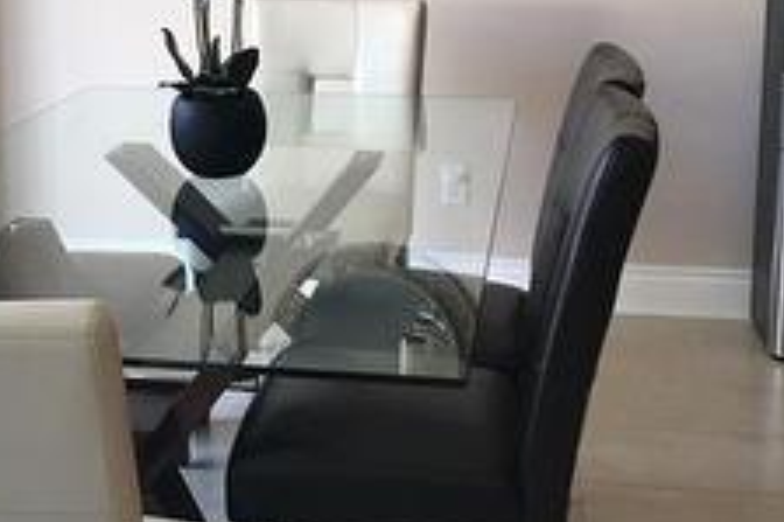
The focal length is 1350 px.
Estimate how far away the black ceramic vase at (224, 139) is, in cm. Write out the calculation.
Endpoints: (169, 133), (267, 133)
True size ~ 19.4 cm
Size in pixels = 267 - 169 = 98 px
Distance from the camera = focal length * true size / size in pixels = 1350 * 19.4 / 98 = 267.2 cm
